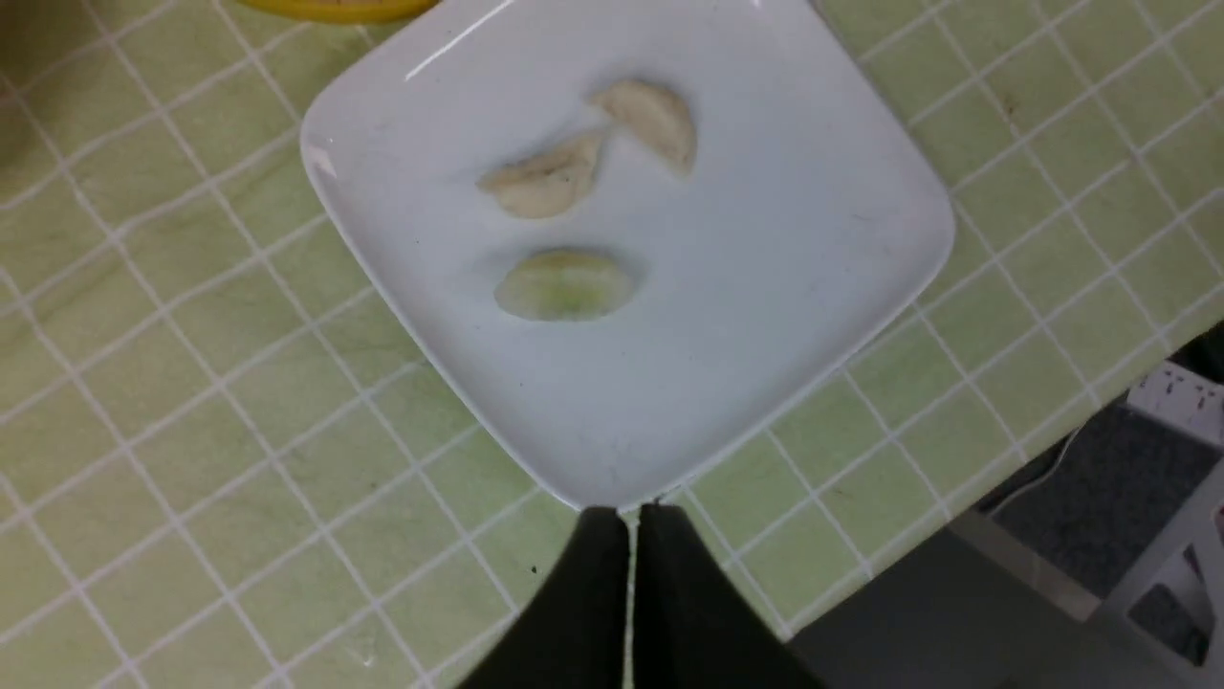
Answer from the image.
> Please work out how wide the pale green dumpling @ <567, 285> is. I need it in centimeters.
Around 3.1 cm across.
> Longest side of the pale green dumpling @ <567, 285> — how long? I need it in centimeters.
6.2 cm, roughly.
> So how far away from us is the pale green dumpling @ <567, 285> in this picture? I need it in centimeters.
38.0 cm from the camera.
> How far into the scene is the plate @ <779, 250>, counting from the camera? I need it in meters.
Depth: 0.411 m.
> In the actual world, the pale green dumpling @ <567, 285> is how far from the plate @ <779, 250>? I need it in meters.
Somewhere around 0.106 m.
